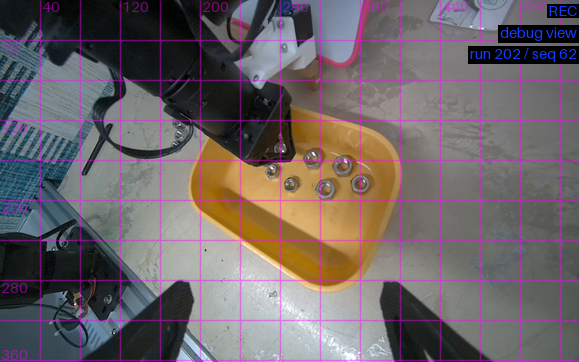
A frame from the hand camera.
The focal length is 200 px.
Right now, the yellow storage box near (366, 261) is 12.1 cm from the gripper tips.
